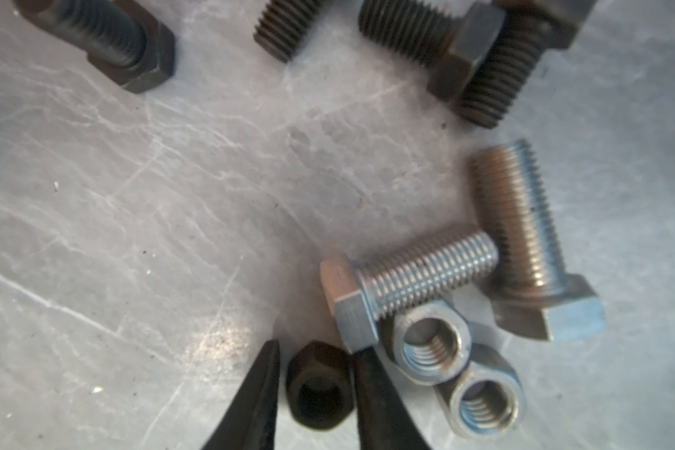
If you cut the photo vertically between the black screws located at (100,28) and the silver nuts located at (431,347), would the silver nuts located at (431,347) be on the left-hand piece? No
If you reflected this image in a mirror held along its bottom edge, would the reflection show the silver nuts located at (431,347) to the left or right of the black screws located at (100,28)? Right
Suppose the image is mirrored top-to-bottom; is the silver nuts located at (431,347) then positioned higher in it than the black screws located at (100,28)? Yes
